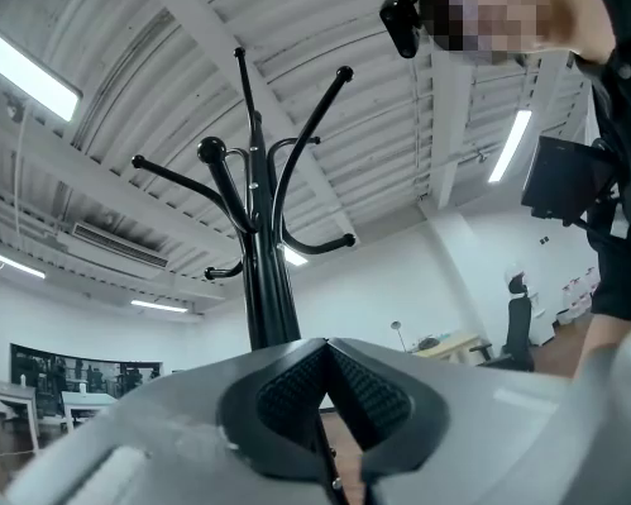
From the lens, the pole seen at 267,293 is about 0.17 m away.
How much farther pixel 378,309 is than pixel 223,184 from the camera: 2.73 m.
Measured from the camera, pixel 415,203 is 3.25 m away.
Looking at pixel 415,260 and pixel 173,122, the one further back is pixel 415,260.
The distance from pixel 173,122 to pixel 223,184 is 1.91 m.
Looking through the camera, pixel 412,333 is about 2.60 m away.
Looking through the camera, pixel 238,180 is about 2.00 m away.
